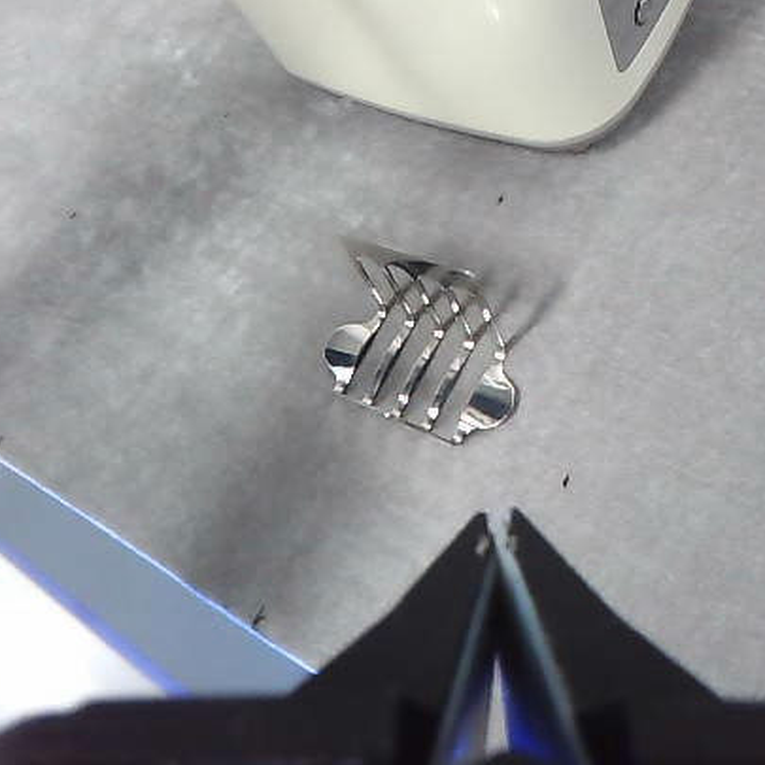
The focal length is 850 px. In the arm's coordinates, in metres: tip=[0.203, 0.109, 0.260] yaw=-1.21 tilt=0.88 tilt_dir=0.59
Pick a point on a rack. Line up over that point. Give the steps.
Rack: pixel (425, 344)
Going straight down, the gripper lands at: (662, 729)
Offset right in the image ~ -0.104 m
Offset up in the image ~ 0.185 m
Image right, in the arm's axes = (cos(yaw), sin(yaw)) = (cos(-1.21), sin(-1.21)) = (0.353, -0.936)
Image up, in the arm's axes = (-sin(yaw), cos(yaw)) = (0.936, 0.353)
Move = offset right * image right + offset up * image up = -0.104 * (0.353, -0.936) + 0.185 * (0.936, 0.353) = (0.136, 0.163) m
Goal = tip + move = (0.203, 0.109) + (0.136, 0.163) = (0.339, 0.272) m
Distance to move = sqrt(0.136**2 + 0.163**2) = 0.212 m
Lined up before the move (within 0.02 m)? 0.212 >= 0.02, so no
